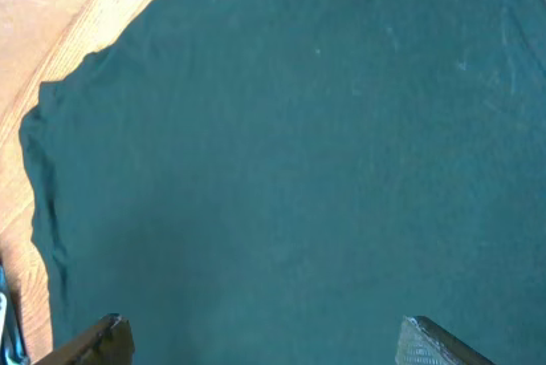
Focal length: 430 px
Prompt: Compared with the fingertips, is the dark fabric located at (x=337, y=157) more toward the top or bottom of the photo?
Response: top

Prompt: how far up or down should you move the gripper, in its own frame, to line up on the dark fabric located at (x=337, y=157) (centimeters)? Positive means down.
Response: 5

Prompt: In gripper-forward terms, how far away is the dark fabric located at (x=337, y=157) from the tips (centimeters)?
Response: 24

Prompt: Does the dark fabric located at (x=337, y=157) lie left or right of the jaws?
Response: right

